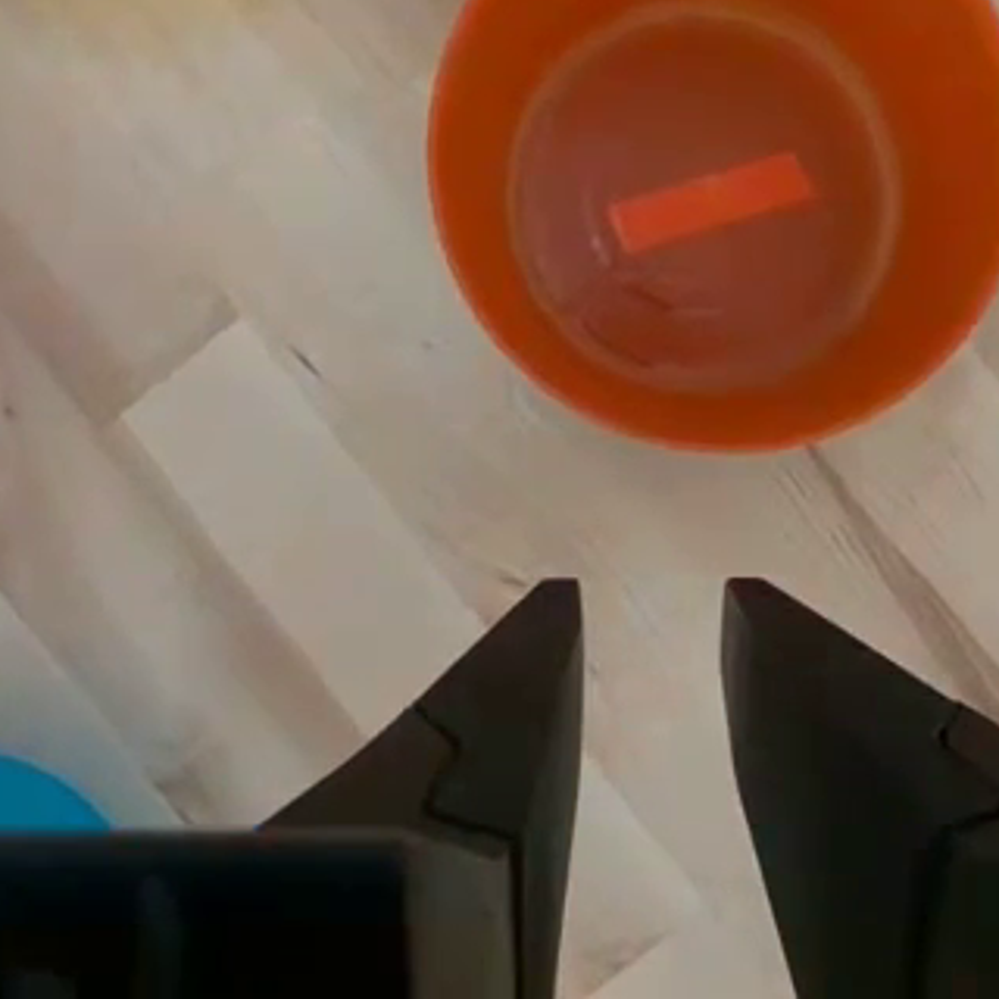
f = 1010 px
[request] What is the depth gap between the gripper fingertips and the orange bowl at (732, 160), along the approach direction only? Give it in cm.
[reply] 15.6cm.
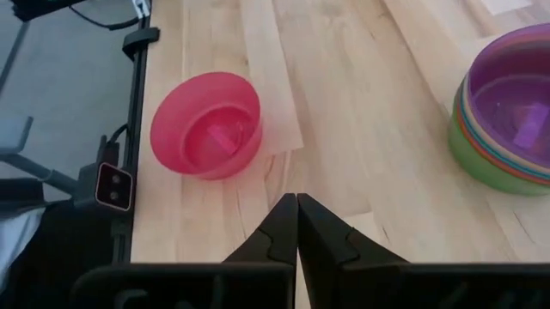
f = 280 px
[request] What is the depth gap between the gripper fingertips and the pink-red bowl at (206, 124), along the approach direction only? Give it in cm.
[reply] 22.3cm.
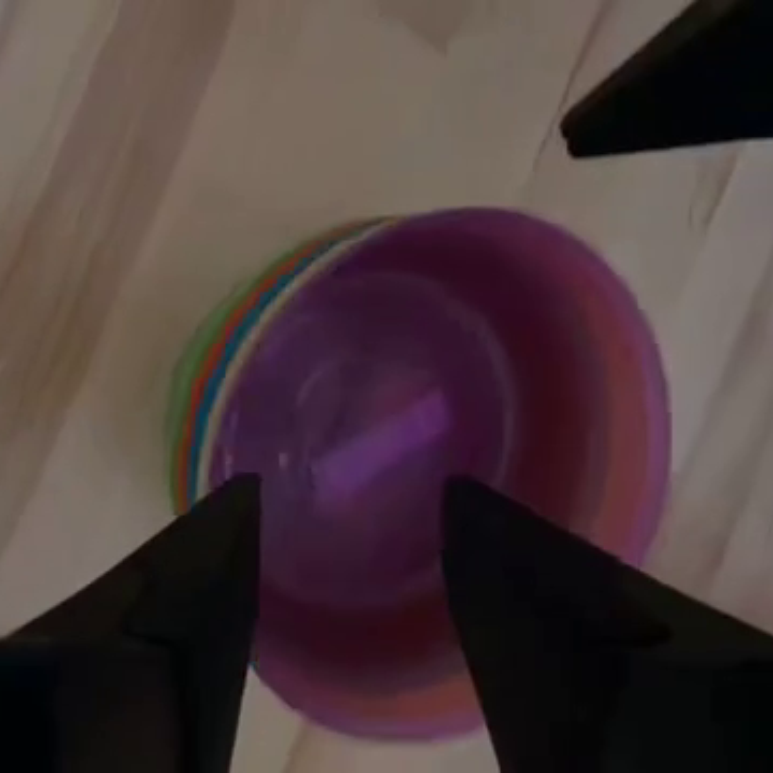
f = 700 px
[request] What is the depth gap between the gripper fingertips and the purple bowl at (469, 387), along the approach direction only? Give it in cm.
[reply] 8.5cm.
